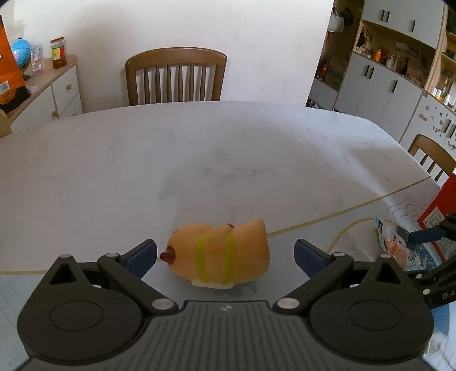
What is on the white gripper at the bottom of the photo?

The gripper is black, not white.

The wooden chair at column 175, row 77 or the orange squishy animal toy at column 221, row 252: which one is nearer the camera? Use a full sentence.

Between the wooden chair at column 175, row 77 and the orange squishy animal toy at column 221, row 252, the one closer to the camera is the orange squishy animal toy.

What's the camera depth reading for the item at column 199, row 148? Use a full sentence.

The item at column 199, row 148 appears at a camera distance of 29.0 cm.

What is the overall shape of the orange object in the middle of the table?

It is a plump, rounded oblong.

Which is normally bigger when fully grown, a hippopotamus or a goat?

A fully grown hippopotamus is much bigger than a goat.

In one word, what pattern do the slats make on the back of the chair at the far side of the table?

Stripes

